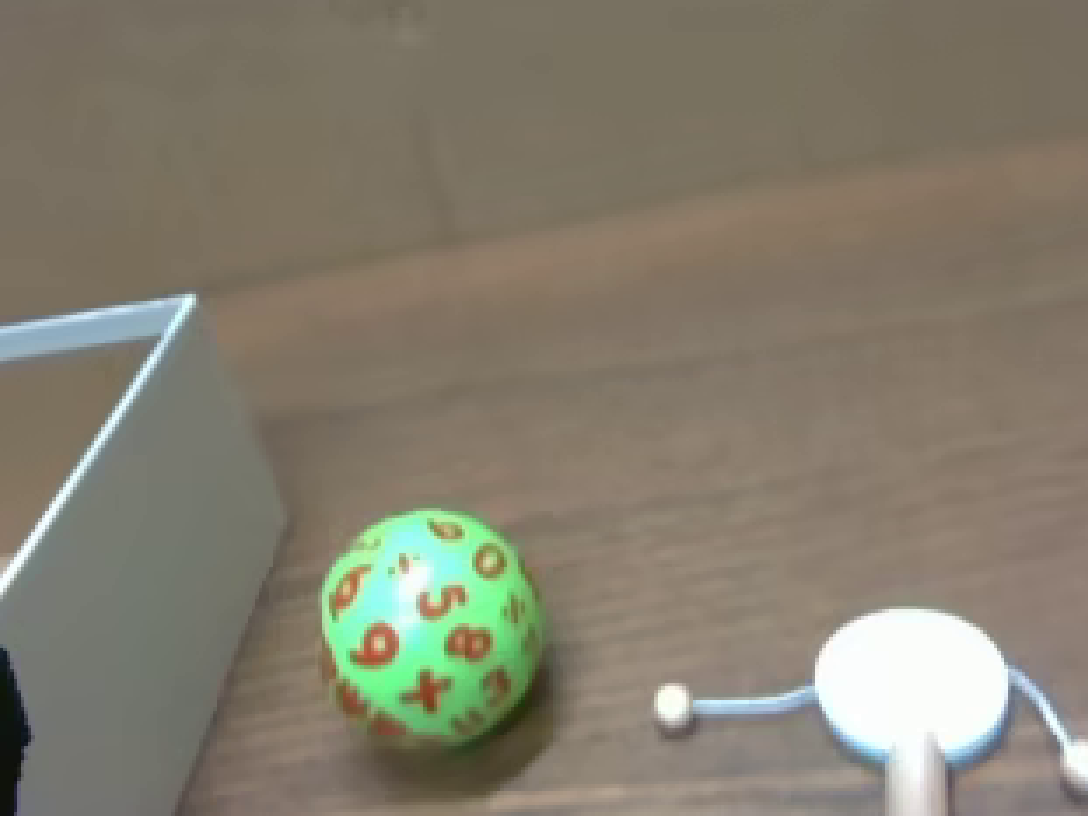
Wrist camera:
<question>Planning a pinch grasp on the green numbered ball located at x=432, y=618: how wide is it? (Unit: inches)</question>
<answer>About 2.4 in.</answer>
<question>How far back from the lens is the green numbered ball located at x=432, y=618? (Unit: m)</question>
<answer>Estimated at 0.301 m.</answer>
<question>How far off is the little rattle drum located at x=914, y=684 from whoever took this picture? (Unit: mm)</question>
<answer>It's about 305 mm away.</answer>
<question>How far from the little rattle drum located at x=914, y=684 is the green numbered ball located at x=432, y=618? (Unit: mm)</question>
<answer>131 mm or so.</answer>
